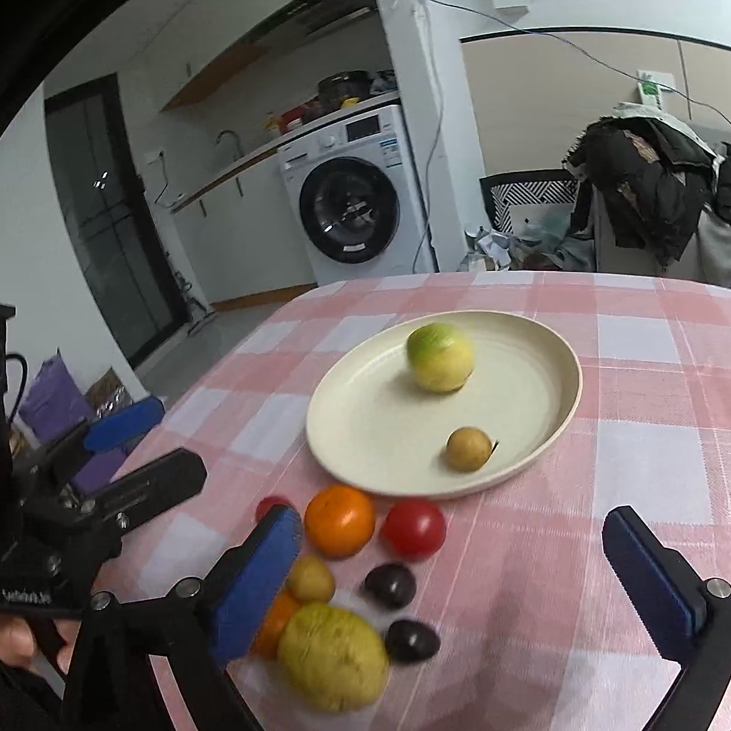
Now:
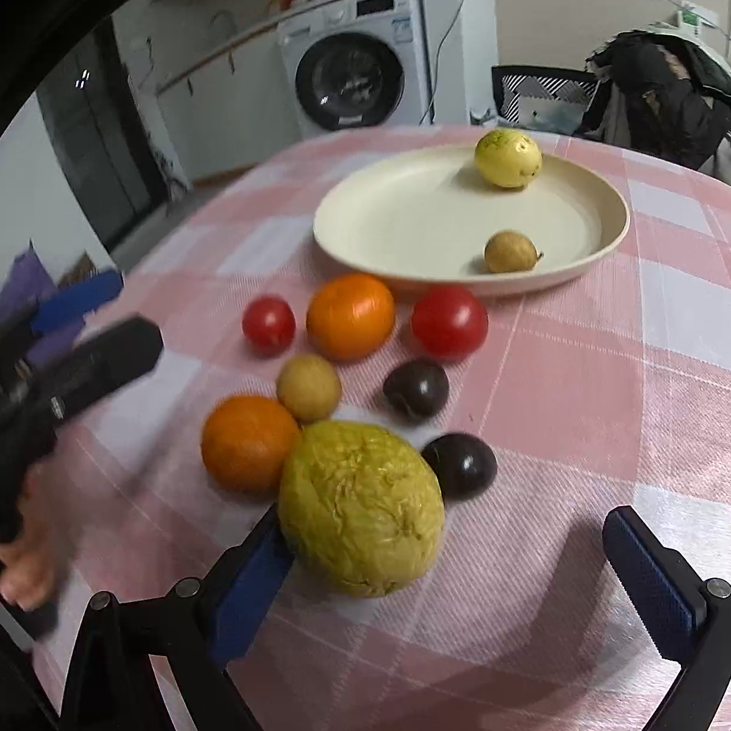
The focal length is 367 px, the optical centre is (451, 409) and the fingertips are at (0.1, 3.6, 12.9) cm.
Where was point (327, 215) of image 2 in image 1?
[316, 414]
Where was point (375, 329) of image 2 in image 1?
[357, 534]
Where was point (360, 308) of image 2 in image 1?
[345, 518]
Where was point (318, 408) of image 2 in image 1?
[316, 597]
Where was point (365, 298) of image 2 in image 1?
[348, 510]
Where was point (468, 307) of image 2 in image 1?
[428, 516]
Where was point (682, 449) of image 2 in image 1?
[619, 614]
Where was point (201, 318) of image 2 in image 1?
[221, 495]
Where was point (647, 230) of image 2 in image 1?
[610, 380]
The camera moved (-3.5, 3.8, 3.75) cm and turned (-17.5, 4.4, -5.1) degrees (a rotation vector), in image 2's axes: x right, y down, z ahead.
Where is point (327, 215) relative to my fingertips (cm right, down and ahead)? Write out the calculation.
In image 1: (316, 414)
Lens distortion: too large to triangulate
Estimated depth: about 20.6 cm
Right of the camera: about -8.1 cm
Down from the camera: about -12.7 cm
Offset = (right, down, depth) - fingertips = (-8.1, -12.7, 20.6) - (0.1, 3.6, 12.9) = (-8.2, -16.3, 7.7) cm
Would closing now pinch that exact spot? no
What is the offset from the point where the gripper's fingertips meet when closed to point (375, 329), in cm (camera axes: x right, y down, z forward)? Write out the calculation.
In image 1: (357, 534)
Lens distortion: too large to triangulate
Estimated depth: about 14.6 cm
Right of the camera: about -3.2 cm
Down from the camera: about -3.3 cm
Offset = (right, down, depth) - fingertips = (-3.2, -3.3, 14.6) - (0.1, 3.6, 12.9) = (-3.3, -6.9, 1.7) cm
Would closing now pinch that exact spot? no
